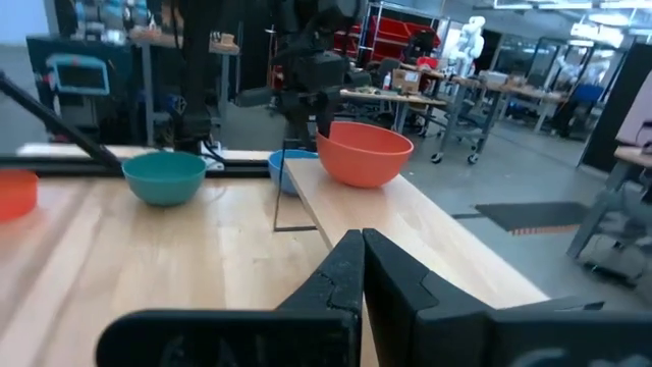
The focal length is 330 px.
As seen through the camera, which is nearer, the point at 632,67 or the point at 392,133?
the point at 392,133

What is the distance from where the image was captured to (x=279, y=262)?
54.2cm

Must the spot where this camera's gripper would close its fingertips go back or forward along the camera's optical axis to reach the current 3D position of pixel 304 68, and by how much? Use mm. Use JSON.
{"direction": "forward", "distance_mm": 302}

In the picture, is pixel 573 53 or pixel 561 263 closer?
pixel 561 263

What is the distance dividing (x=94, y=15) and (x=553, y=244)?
3704 millimetres

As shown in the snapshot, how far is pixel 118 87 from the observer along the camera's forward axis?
241.7cm

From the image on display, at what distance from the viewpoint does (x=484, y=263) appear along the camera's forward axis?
368 mm

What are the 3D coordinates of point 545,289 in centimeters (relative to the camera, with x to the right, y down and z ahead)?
(130.3, 61.7, 194.6)

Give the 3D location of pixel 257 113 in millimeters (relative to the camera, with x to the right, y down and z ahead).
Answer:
(-939, -965, 4422)

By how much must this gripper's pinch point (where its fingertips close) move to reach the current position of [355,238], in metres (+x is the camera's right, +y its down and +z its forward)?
(-0.002, -0.003, -0.012)

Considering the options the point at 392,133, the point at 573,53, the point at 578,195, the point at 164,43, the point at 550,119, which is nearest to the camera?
the point at 392,133

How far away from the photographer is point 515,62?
4991 millimetres

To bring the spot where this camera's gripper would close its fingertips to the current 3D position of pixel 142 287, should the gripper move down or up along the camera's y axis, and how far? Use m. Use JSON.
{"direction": "down", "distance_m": 0.121}

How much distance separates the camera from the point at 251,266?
521 millimetres

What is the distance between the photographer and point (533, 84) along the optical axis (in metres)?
4.99

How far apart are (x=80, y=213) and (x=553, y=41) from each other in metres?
6.02

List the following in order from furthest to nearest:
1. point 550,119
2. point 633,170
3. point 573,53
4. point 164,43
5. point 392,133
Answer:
1. point 550,119
2. point 573,53
3. point 164,43
4. point 633,170
5. point 392,133

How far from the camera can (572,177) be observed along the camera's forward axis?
157.91 inches

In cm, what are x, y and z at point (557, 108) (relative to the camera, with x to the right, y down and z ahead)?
(362.4, -120.9, 512.4)

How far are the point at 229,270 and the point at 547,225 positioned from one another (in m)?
2.98

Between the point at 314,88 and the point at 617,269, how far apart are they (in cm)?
270.3

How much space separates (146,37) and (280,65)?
2486 millimetres

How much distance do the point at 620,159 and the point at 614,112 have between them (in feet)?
8.63

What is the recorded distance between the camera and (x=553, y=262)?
87.55 inches

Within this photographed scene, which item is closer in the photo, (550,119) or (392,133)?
(392,133)

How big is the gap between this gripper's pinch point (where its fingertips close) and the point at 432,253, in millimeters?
289

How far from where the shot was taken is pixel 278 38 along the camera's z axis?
0.43 metres
